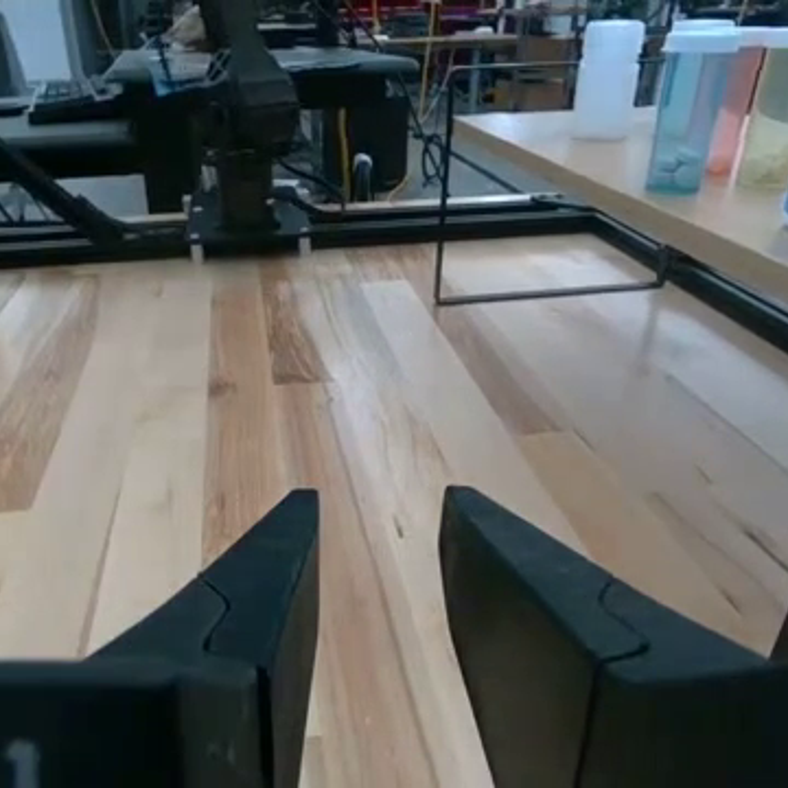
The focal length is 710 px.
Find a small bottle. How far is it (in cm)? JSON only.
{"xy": [697, 51], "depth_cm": 28.2}
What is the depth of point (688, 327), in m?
0.54
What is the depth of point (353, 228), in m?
0.74
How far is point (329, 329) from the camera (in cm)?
55.4
